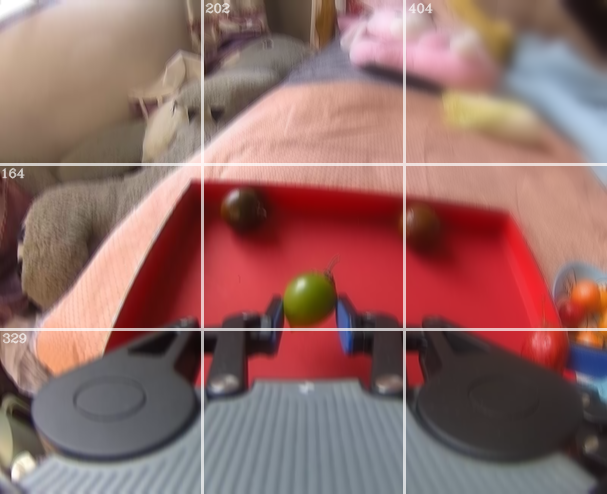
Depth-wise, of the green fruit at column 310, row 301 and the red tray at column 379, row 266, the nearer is the green fruit.
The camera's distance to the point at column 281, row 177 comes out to 30.6 cm.
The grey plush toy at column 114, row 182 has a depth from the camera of 63.9 cm.
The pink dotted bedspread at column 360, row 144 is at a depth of 36.5 cm.
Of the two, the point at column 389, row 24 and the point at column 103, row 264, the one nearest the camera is the point at column 103, row 264.
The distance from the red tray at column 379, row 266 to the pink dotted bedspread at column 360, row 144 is 19.8 cm.
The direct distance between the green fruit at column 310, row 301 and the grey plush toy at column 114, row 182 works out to 75.7 cm.
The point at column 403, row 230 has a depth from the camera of 23.6 cm.
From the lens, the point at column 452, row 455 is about 3.6 cm away.
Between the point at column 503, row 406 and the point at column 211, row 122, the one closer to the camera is the point at column 503, row 406.
